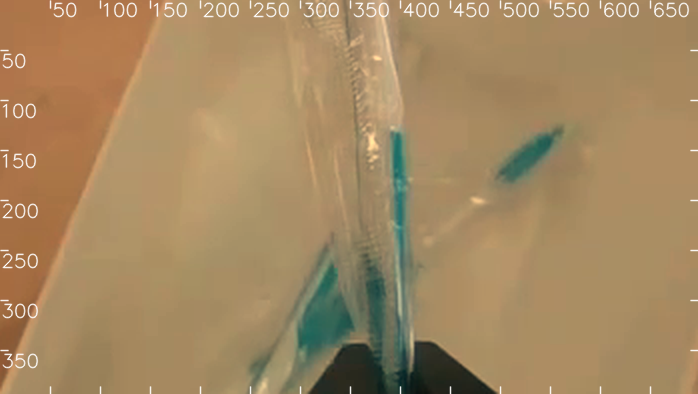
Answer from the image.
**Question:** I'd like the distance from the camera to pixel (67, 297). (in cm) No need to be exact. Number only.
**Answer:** 19

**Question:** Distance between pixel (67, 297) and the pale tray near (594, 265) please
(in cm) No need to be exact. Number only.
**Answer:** 18

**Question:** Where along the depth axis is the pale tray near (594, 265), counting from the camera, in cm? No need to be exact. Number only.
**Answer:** 23

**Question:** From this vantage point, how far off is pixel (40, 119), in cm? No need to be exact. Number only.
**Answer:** 19

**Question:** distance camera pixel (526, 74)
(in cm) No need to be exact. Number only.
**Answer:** 24

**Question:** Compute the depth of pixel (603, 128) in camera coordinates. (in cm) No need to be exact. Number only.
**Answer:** 23

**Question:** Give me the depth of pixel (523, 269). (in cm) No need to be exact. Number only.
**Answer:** 23

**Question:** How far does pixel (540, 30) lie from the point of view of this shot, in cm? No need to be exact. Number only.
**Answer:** 23

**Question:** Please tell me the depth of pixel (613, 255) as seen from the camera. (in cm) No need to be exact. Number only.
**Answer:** 24

